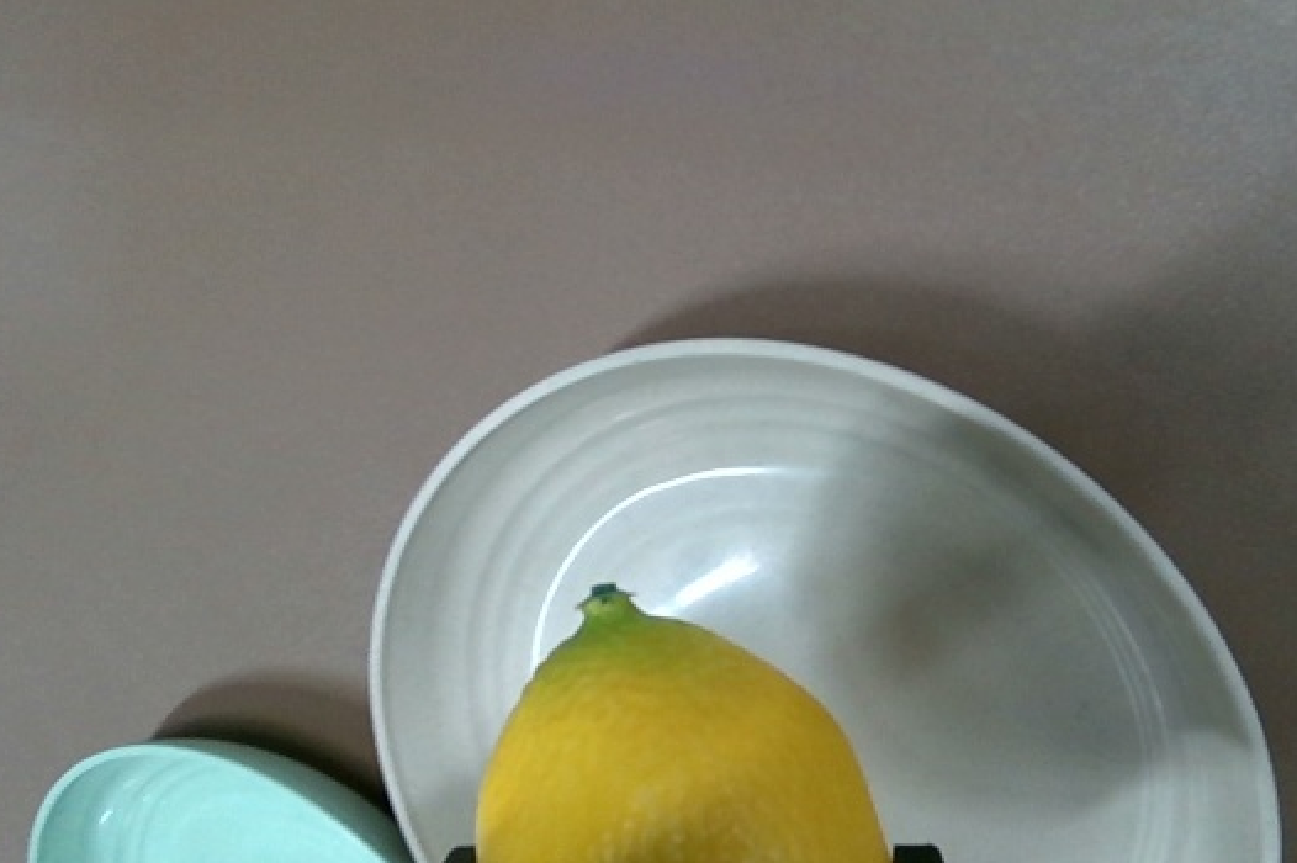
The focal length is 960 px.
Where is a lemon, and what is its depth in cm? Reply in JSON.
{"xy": [686, 861], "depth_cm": 12.4}
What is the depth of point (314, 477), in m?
0.253
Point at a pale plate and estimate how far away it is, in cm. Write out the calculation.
Location: (1036, 694)
Endpoints: (388, 559), (1264, 743)
Size in the image = √((1264 - 388)² + (743 - 559)²) = 895 px
Real size ≈ 17.9 cm
Depth = focal length · real size / size in the image = 960 · 17.9 / 895 = 19.2 cm
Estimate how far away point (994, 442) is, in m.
0.171
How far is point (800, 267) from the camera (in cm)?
19.0
